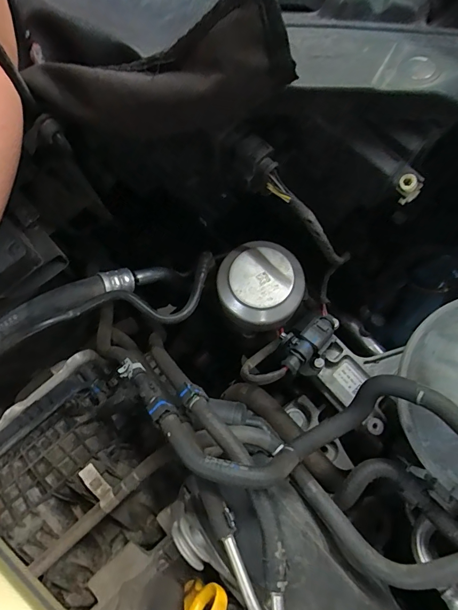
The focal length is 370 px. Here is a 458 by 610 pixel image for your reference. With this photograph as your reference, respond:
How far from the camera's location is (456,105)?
24.3cm

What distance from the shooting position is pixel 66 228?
44.6cm

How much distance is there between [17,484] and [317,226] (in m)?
0.375

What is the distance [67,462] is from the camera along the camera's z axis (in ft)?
1.202

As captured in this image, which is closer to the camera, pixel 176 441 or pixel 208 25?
pixel 208 25

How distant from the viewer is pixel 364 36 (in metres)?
0.257

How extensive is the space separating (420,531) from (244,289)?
29.0 cm

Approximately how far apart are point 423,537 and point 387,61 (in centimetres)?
40.8

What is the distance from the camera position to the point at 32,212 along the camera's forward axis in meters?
0.390

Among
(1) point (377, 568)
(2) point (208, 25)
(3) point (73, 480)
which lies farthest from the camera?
(3) point (73, 480)

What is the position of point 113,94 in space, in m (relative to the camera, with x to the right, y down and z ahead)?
(-0.076, -0.139, 0.244)

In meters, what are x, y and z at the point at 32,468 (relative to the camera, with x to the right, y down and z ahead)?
(-0.196, 0.163, 0.367)

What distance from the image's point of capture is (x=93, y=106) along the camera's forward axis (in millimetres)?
256

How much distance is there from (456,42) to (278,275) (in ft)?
0.690

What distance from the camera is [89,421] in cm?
39.1

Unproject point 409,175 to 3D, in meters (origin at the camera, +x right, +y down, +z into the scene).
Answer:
(0.133, -0.096, 0.273)

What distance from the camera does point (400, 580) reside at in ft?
0.878

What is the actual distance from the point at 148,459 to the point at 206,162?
0.903 feet

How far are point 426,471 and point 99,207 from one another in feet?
1.410

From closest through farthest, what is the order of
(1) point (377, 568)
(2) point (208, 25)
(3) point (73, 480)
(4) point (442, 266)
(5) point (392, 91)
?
1. (2) point (208, 25)
2. (5) point (392, 91)
3. (1) point (377, 568)
4. (3) point (73, 480)
5. (4) point (442, 266)

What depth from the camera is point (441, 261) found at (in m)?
0.404
